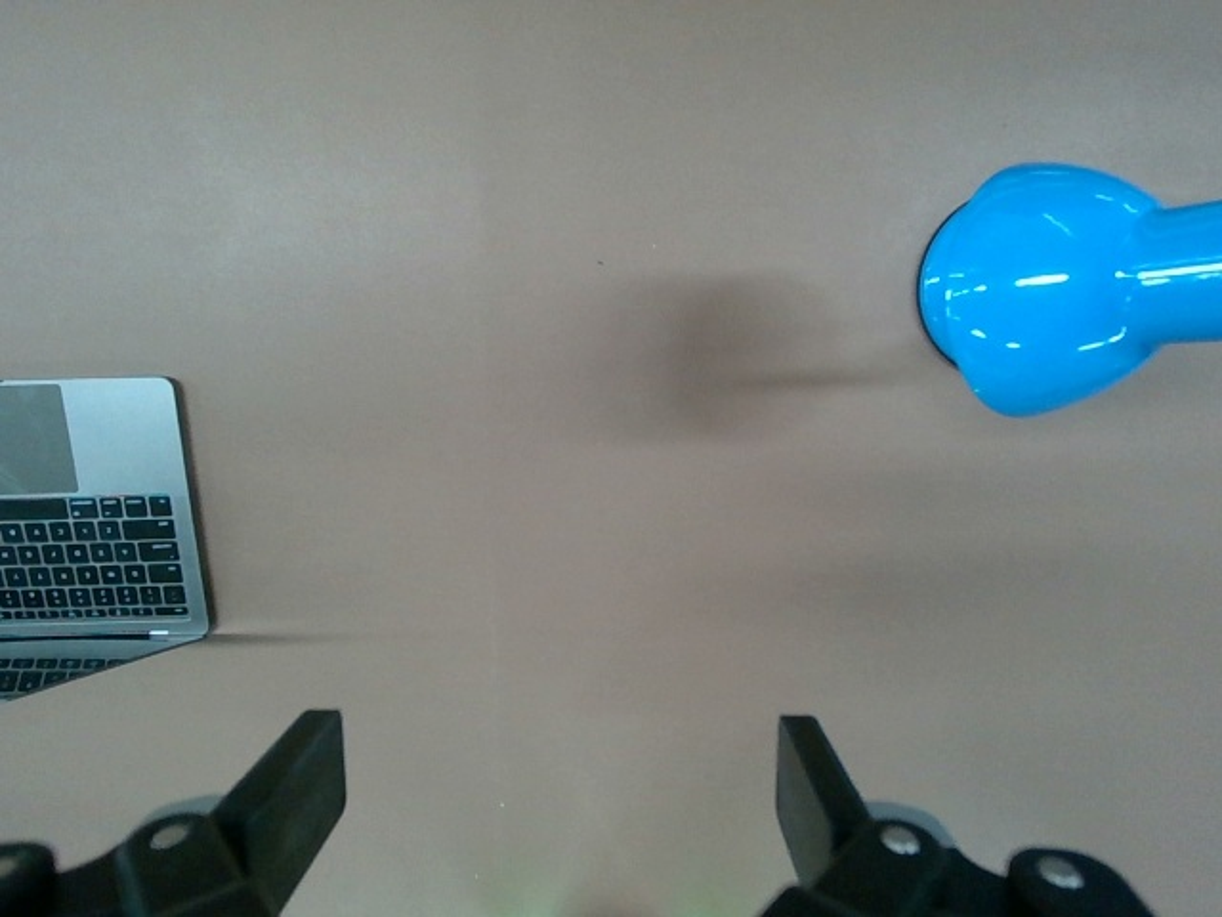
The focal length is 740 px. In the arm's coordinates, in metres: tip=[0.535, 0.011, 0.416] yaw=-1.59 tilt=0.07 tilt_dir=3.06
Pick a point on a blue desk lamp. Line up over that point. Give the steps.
Blue desk lamp: pixel (1058, 277)
Spot straight below the gripper: (598, 441)
Gap right in the picture ~ 0.193 m
Gap up in the picture ~ 0.106 m
Picture right, in the arm's axes = (cos(yaw), sin(yaw)) = (cos(-1.59), sin(-1.59)) = (-0.019, -1.000)
Picture up, in the arm's axes = (-sin(yaw), cos(yaw)) = (1.000, -0.019)
Move = gap right * picture right + gap up * picture up = 0.193 * (-0.019, -1.000) + 0.106 * (1.000, -0.019) = (0.102, -0.195) m
Goal = tip + move = (0.535, 0.011) + (0.102, -0.195) = (0.637, -0.184) m
Length of the move = sqrt(0.102**2 + (-0.195)**2) = 0.220 m
Lined up to begin with (within 0.02 m)? 0.220 >= 0.02, so no
